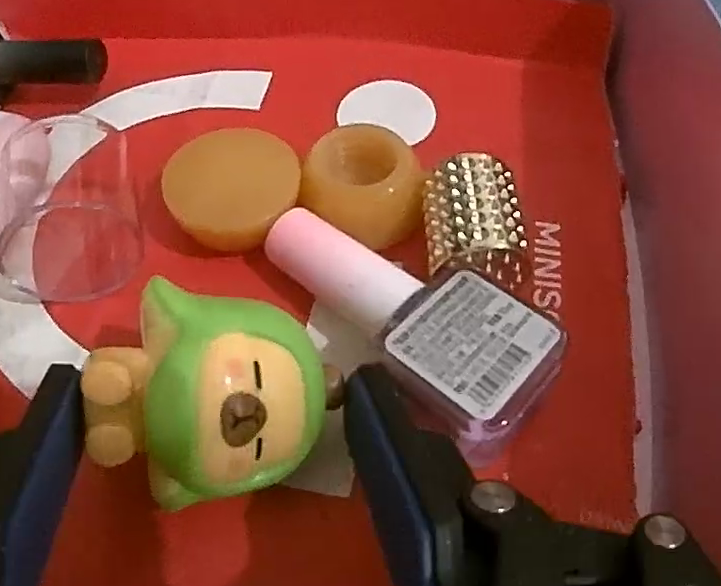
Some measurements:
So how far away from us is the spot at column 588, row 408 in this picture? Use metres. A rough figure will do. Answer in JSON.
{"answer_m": 0.14}
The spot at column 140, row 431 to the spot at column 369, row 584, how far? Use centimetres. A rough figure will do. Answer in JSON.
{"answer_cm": 6}
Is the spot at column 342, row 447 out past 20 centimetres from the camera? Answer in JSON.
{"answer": false}
